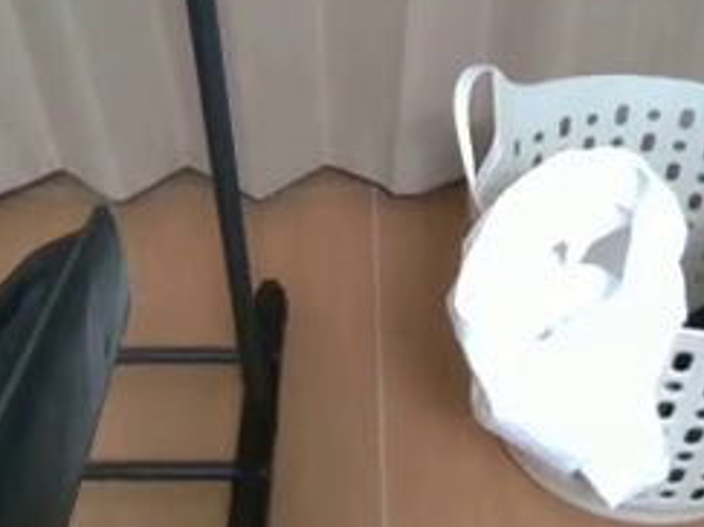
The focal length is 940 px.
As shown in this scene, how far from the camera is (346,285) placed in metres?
1.210

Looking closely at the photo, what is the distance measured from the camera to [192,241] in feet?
4.181

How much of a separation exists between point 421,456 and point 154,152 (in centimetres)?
57.1

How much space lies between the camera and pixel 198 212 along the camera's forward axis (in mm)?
1320

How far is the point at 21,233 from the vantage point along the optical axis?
4.219ft

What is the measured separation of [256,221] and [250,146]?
4.35 inches

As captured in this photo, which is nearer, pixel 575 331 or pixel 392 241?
pixel 575 331

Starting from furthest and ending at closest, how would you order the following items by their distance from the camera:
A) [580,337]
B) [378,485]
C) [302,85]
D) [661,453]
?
[302,85]
[378,485]
[661,453]
[580,337]

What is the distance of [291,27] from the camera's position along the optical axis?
117.5cm

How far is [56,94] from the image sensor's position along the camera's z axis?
1.231m

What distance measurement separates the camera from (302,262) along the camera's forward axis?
4.081ft

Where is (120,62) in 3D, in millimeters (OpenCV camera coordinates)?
(-285, -250, 1192)

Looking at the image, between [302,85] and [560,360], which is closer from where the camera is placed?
[560,360]

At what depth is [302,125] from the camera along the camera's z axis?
50.31 inches

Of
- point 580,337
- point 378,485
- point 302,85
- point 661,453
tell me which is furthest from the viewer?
point 302,85

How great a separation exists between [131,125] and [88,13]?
170 mm

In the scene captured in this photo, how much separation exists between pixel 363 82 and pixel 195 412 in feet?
1.548

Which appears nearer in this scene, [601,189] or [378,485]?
[601,189]

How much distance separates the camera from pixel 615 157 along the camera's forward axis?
0.752 m

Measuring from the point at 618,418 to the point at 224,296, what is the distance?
615mm

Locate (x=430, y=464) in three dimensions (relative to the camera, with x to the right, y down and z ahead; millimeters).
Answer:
(86, 217, 1006)

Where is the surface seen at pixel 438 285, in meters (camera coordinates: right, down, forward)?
(0.114, 0.028, 1.202)

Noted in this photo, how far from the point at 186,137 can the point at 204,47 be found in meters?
0.598
